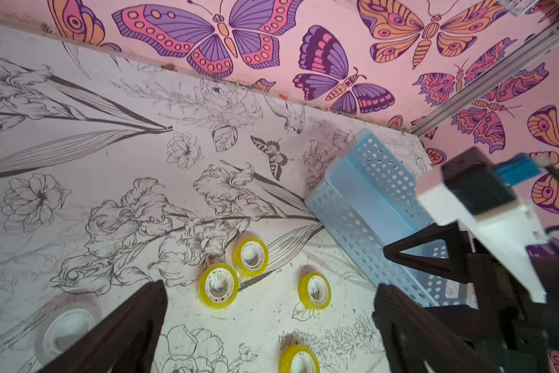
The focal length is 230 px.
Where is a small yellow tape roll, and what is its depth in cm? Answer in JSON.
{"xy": [219, 278], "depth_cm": 29.3}
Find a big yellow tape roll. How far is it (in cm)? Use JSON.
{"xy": [299, 359], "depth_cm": 28.5}
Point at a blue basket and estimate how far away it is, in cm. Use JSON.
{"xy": [364, 203], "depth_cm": 48.1}
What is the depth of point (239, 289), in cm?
29.8
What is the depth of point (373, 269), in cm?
37.0
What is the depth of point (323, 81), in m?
0.554
